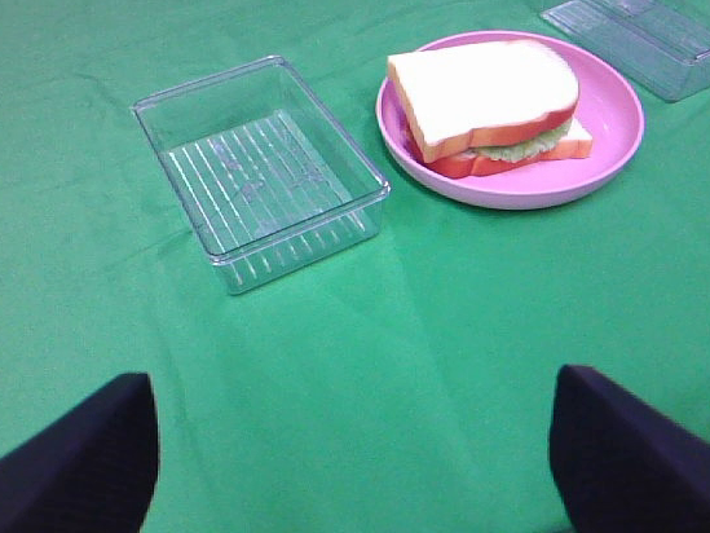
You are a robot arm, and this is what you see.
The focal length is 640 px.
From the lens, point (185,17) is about 673 millimetres away.
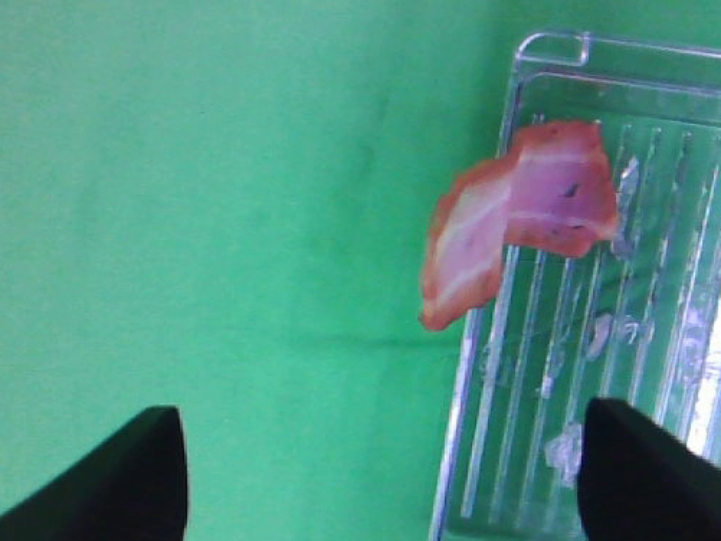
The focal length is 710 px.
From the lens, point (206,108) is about 272 millimetres away.
